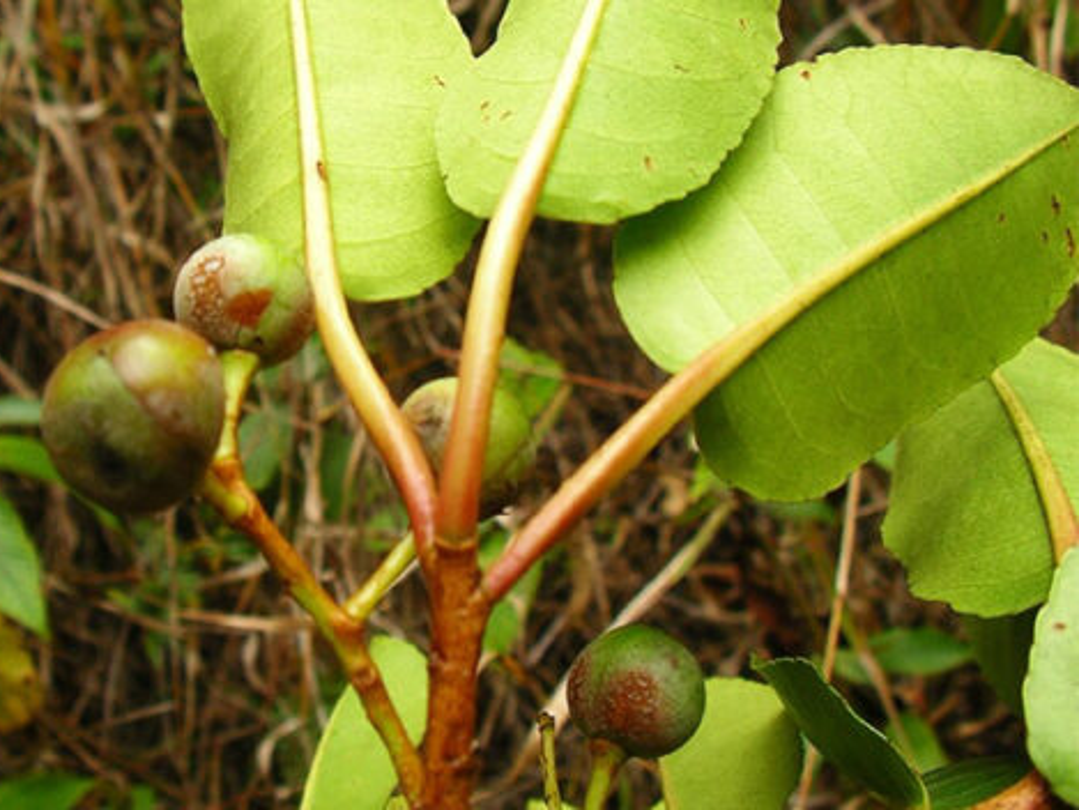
**Question:** From this vantage point, how far off is the surface at (983, 585), in m? No need to be exact.
**Answer:** 0.13

**Question:** Estimate depth: the reddish stem @ (323, 615). Use m. No need to be exact.
**Answer:** 0.11

**Question:** The surface at (479, 346) is how far from the camera, in m? No need to be exact.
**Answer:** 0.12

**Question:** How far is it from the surface at (479, 346) over to the reddish stem @ (323, 615), in m? No need to be exact.
**Answer:** 0.02

**Question:** how far is the surface at (866, 224) from the surface at (781, 314) in real life
Use m. No need to be exact.
**Answer:** 0.01

**Question:** Depth of the surface at (866, 224) from the viewer, in m? No need to be exact.
**Answer:** 0.13

**Question:** Estimate the distance from the camera to the surface at (781, 314). Use m. No need to be exact.
**Answer:** 0.12

